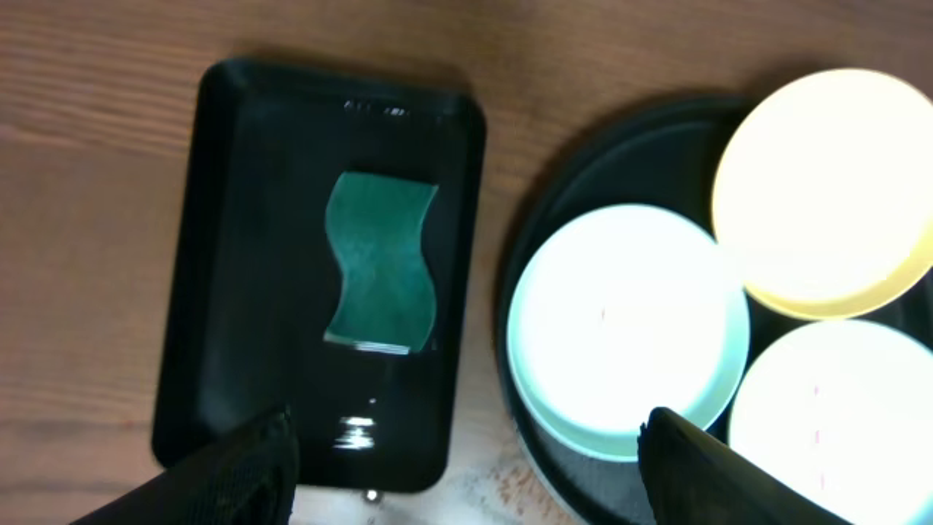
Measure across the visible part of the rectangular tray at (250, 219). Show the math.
True size ≈ 19.3 cm
Edges: (176, 262), (464, 301)
Apparent size = √((464 − 176)² + (301 − 262)²) = 291 px
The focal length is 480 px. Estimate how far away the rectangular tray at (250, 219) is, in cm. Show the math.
Distance = focal length × true size ÷ apparent size = 480 × 19.3 ÷ 291 = 31.8 cm
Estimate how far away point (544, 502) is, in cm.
36.2
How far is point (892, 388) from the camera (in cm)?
37.3
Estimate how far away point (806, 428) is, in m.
0.371
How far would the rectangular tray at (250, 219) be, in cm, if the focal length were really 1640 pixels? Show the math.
Distance = focal length × true size ÷ apparent size = 1640 × 19.3 ÷ 291 = 108.8 cm
